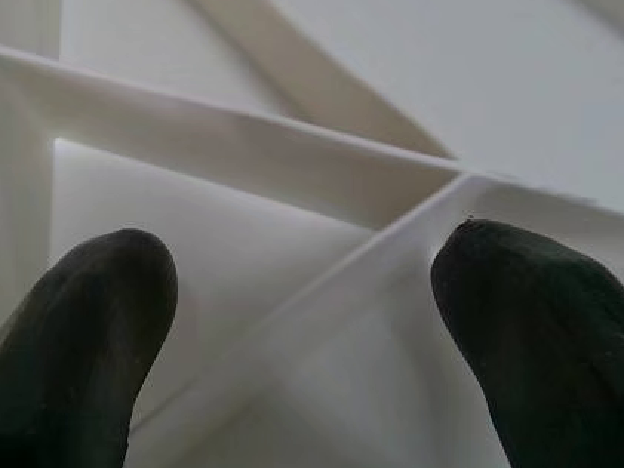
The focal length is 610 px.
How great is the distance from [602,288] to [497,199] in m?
0.041

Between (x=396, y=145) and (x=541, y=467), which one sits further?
(x=396, y=145)

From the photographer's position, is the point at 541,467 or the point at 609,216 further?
the point at 609,216

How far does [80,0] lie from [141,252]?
86 millimetres

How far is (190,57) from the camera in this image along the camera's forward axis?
0.135m

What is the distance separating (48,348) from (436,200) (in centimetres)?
7.1

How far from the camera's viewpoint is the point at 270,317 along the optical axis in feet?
0.361

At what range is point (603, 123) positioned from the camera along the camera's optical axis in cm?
12.9

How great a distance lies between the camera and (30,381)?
0.059 m

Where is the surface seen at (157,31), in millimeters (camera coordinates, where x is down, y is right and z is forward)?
(-48, -37, 139)

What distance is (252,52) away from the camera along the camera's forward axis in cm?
13.4

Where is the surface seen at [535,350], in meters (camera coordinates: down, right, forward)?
(0.014, 0.027, 0.076)

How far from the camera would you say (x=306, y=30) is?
0.128 meters

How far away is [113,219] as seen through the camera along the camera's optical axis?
0.122 metres

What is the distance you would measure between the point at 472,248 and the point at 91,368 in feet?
0.190

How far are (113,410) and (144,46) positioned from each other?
0.309 feet

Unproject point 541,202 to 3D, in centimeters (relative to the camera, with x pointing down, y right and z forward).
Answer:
(-0.6, 4.2, 11.3)

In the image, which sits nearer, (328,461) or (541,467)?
(541,467)

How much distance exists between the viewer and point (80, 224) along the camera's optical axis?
12.0 cm

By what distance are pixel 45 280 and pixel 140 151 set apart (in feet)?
0.179

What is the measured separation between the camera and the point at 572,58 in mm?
139
